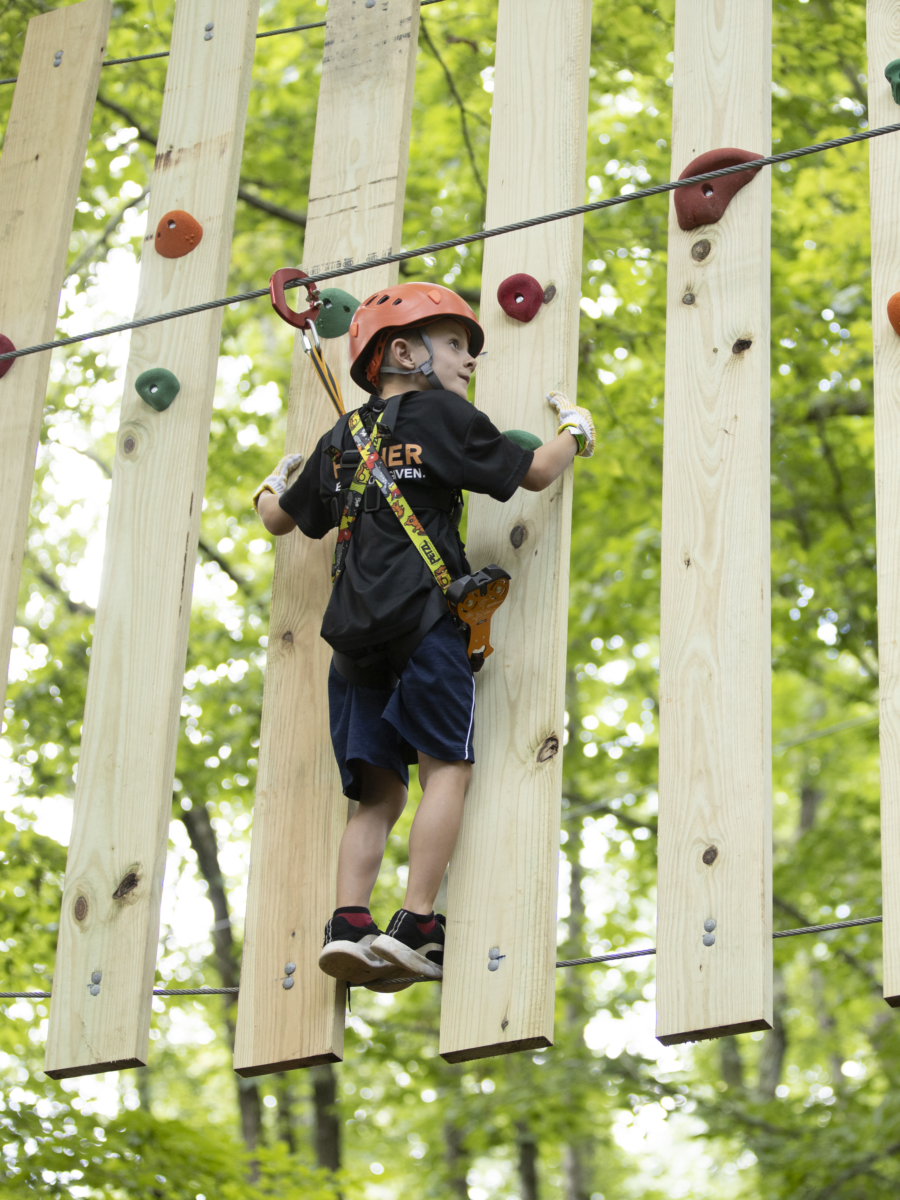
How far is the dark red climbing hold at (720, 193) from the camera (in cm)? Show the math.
Edges: (744, 149), (680, 228)
Actual size ≈ 23.3 cm
Apparent size = √((744 - 680)² + (228 - 149)²) = 102 px
Focal length ≈ 3610 px
Depth = focal length · actual size / apparent size = 3610 · 23.3 / 102 = 824.6 cm
